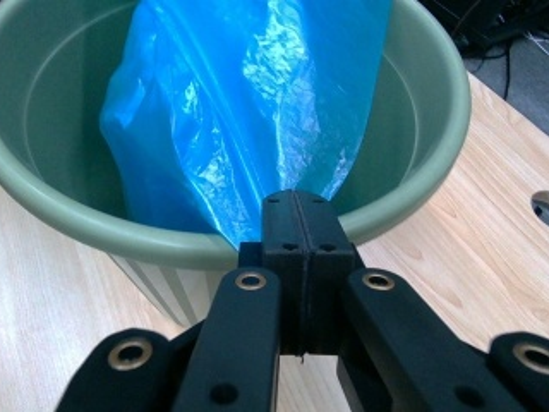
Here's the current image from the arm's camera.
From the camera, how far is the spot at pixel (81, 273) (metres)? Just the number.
0.301
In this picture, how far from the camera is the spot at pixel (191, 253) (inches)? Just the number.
4.4
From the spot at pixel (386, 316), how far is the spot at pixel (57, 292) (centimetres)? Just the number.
30.3
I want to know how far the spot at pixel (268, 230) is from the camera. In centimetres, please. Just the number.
8.6
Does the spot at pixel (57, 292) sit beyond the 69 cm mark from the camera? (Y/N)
N
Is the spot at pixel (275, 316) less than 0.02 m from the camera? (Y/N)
N
